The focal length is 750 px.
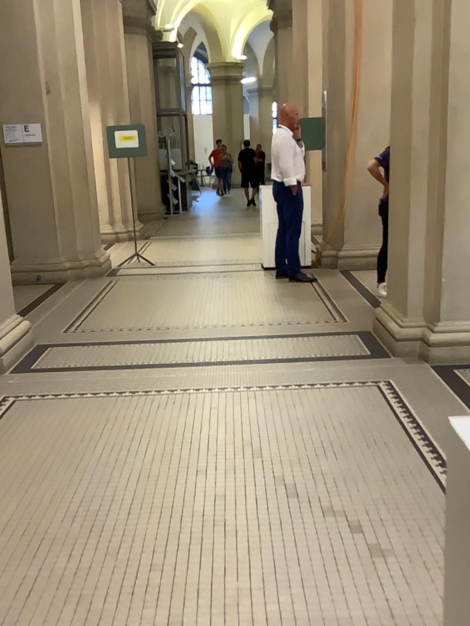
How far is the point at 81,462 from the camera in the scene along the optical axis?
142 inches

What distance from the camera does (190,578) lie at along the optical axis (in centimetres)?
257

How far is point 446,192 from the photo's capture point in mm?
4823

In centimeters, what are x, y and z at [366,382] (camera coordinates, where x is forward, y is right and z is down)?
(465, 82, 43)

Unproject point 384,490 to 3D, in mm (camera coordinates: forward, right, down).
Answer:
(3205, 644, 771)

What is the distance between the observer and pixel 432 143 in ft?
15.9

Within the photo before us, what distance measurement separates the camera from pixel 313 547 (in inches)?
108

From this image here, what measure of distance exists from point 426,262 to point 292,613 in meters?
3.11

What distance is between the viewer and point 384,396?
14.4 ft

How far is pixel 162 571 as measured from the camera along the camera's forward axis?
2.62 meters

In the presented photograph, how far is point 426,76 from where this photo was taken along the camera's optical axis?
4781mm

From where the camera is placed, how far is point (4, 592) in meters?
2.52

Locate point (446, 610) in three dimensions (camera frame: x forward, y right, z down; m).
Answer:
(1.22, 0.35, 0.49)

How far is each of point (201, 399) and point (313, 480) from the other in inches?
51.1
